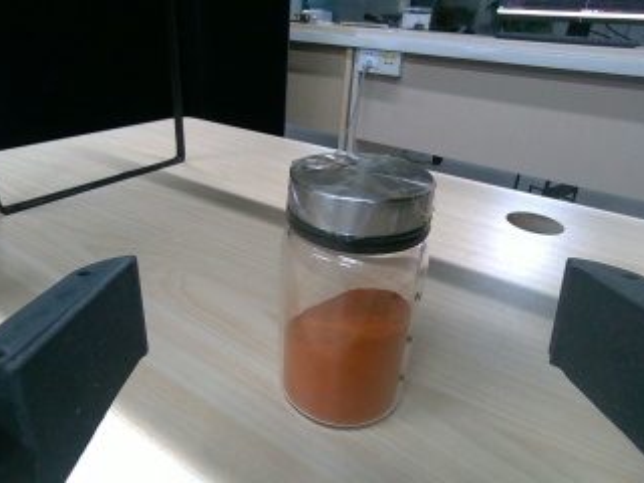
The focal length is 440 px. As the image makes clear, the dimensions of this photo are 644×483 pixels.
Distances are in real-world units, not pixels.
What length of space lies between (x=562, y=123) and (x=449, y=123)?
1.187 ft

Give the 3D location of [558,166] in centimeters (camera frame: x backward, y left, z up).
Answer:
(-147.4, -78.3, 25.1)

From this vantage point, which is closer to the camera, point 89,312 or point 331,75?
point 89,312

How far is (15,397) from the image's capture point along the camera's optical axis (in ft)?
0.183

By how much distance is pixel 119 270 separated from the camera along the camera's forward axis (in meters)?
0.081

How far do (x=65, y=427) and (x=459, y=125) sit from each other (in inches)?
66.27

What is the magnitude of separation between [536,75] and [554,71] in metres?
0.051

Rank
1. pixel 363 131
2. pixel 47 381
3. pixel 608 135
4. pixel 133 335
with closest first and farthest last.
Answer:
pixel 47 381
pixel 133 335
pixel 608 135
pixel 363 131

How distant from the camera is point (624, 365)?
0.080 m

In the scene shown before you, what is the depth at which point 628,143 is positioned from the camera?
4.426ft

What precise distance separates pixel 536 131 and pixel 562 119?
8.2cm

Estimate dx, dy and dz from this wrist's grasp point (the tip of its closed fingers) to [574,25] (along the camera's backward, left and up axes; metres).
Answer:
(-1.506, -0.915, 0.797)

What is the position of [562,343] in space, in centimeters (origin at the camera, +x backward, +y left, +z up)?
(-9.3, -5.0, -2.1)

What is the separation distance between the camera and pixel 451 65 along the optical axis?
1534mm

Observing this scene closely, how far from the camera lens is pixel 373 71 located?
1.658 m

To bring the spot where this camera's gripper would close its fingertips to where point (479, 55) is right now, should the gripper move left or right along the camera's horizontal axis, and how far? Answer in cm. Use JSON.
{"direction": "right", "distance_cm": 51.3}

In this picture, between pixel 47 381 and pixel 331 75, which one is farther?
pixel 331 75

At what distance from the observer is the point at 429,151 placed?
168.7 cm

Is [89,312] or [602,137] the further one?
[602,137]

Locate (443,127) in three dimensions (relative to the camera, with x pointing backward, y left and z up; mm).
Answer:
(-1627, -447, 419)

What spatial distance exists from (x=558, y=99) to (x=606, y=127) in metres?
0.165

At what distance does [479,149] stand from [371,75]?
1.645ft

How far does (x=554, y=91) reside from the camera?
1404 mm

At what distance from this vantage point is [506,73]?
57.34 inches

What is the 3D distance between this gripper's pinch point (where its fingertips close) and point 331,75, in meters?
1.778

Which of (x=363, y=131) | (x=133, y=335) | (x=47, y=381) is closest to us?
(x=47, y=381)

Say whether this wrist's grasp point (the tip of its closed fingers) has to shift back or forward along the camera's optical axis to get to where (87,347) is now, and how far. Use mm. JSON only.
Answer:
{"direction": "back", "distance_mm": 42}
